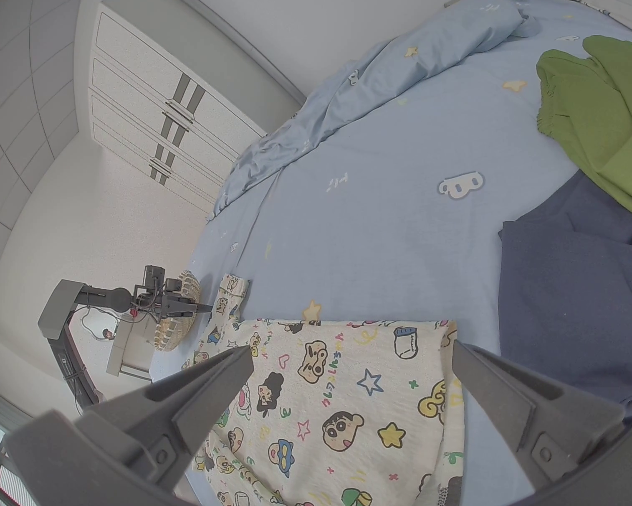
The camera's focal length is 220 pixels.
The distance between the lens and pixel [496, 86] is 20.0 cm.
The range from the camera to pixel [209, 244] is 96.9 cm.
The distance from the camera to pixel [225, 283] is 53.6 cm.
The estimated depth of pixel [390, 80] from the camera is 38.7 cm.
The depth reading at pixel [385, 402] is 16.0 cm.
